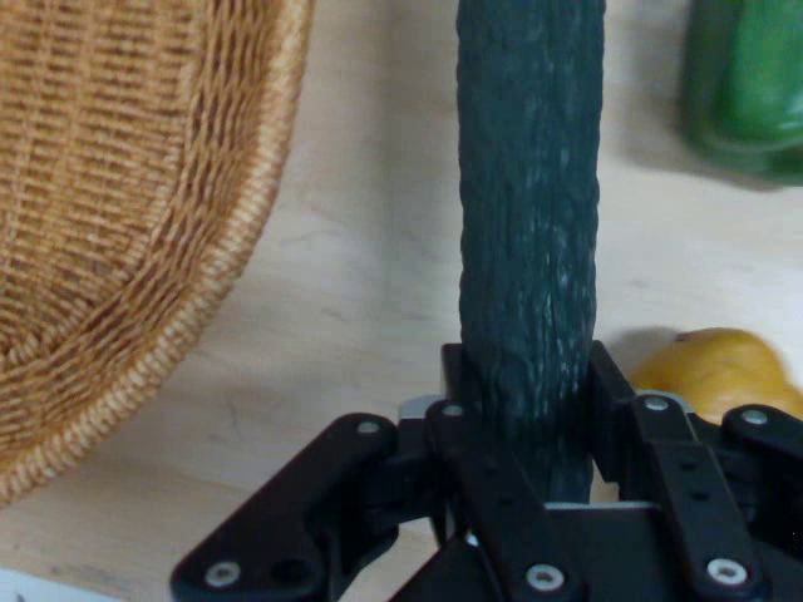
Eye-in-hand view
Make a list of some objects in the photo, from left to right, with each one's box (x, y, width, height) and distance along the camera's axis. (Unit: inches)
1. brown wicker basket: [0, 0, 312, 505]; 10.3 in
2. yellow lemon: [630, 329, 173, 95]; 8.7 in
3. green bottle: [681, 0, 122, 184]; 8.7 in

